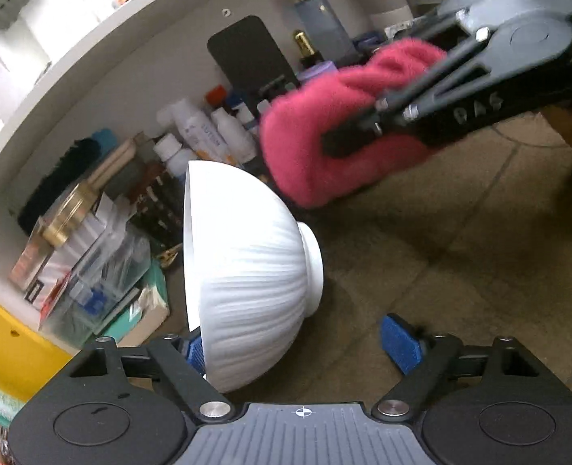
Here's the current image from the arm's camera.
Between the black phone stand located at [250, 55] and the cloth located at [296, 140], which is nearer the lens? Answer: The cloth sits closer.
Give the depth of the white ribbed bowl located at [250, 282] relative to the camera. No need to be exact. Answer: The depth is 110 mm.
What's the straight distance from the cloth located at [296, 140] over to the brown tabletop located at [480, 249]? No need to be exact. Answer: About 126 mm, straight-line.
Depth to the brown tabletop located at [480, 249], please. No need to be exact. Answer: The camera is 153 mm from the brown tabletop located at [480, 249].
Distance of the point at [339, 313] from the lens? No need to be exact. Answer: That's 177 mm.
Is the point at [154, 16] at a shallower depth than the point at [446, 117]? Return a boolean. Answer: false
